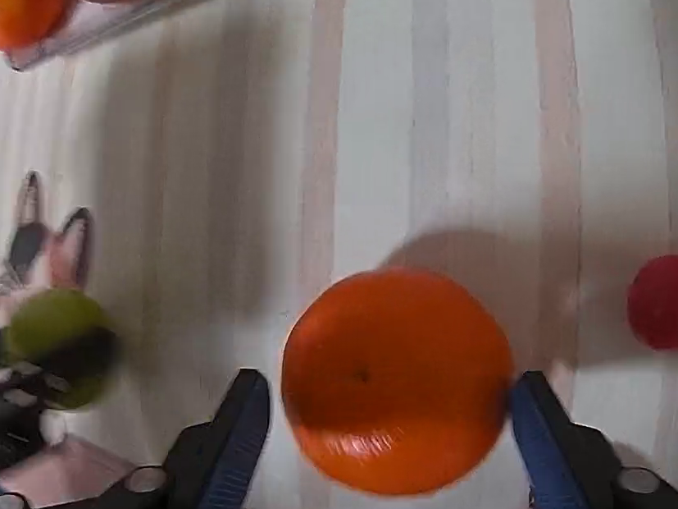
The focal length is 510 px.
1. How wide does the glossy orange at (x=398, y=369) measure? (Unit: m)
roughly 0.056 meters
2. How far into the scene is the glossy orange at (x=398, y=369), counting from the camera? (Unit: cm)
roughly 11.2 centimeters
